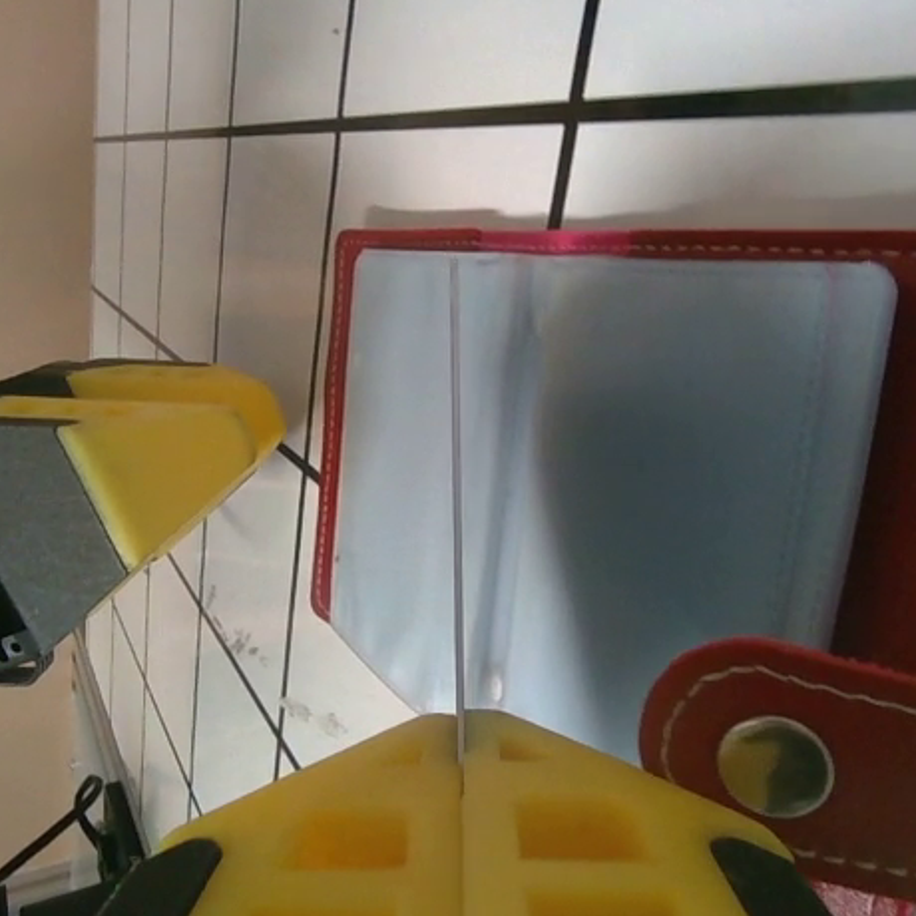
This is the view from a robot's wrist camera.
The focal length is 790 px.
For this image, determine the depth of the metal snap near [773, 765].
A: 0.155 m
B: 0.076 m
B

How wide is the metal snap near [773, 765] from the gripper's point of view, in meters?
0.011 m.

